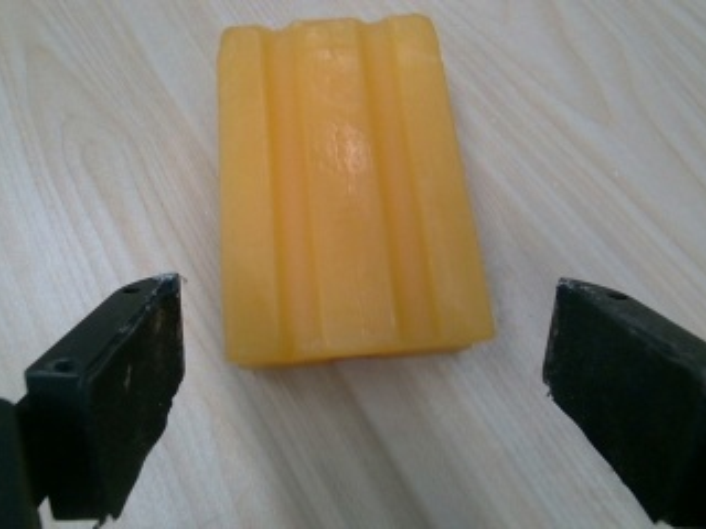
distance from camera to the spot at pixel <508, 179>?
It's roughly 0.173 m from the lens.
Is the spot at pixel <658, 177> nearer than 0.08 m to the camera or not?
No
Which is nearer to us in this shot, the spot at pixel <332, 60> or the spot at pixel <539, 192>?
The spot at pixel <332, 60> is closer to the camera.
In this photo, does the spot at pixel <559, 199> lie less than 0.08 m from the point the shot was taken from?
No
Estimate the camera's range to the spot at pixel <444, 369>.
Estimated at 0.153 m.
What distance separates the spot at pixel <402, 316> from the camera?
The spot at pixel <402, 316> sits about 0.128 m away.
